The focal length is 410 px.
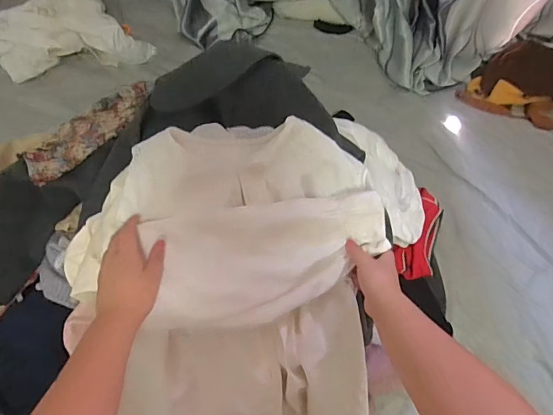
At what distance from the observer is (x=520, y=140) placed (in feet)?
3.739

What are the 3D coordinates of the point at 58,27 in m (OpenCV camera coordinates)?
(-0.574, -0.473, 1.031)

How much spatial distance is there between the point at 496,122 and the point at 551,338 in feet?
1.841

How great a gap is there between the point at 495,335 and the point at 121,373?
0.812 m

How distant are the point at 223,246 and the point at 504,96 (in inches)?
38.40

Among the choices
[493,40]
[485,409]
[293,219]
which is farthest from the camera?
[493,40]

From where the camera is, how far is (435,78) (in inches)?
45.58

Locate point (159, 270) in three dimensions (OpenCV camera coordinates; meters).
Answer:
(-0.139, 0.074, 0.476)

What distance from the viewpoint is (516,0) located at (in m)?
1.060

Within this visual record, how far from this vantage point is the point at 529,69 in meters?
1.126

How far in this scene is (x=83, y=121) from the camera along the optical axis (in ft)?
2.508

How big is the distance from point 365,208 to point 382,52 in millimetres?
770

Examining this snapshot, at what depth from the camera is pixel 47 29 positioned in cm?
102.7

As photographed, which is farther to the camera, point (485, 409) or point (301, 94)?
point (301, 94)

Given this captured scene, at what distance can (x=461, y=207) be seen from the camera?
102.4 cm

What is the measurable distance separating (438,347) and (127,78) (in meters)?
1.045

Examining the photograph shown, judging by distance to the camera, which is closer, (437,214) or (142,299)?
(142,299)

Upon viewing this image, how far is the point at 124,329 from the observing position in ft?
1.305

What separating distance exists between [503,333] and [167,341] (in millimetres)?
727

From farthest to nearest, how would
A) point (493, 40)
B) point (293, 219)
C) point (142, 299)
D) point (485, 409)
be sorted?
point (493, 40)
point (293, 219)
point (142, 299)
point (485, 409)

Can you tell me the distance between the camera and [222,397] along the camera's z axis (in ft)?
1.844

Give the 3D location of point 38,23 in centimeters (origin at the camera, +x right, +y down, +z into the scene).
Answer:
(-62.1, -47.9, 101.6)

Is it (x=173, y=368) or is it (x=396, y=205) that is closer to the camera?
(x=173, y=368)
